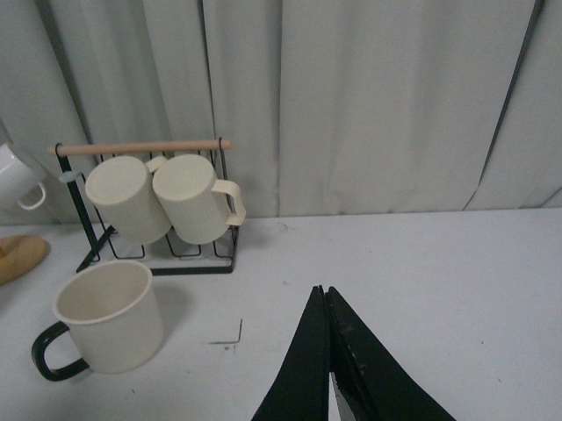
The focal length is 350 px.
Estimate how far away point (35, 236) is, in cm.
58.9
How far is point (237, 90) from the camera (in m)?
0.485
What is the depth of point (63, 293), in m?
0.356
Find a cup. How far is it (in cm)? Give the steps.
Position in the image: (106, 306)
Endpoints: (82, 272), (104, 373)
Apparent size = sqrt((104 - 82)**2 + (373 - 272)**2) = 103 px
True size ~ 11.0 cm
Distance from the camera = focal length * true size / apparent size = 350 * 11.0 / 103 = 37.4 cm
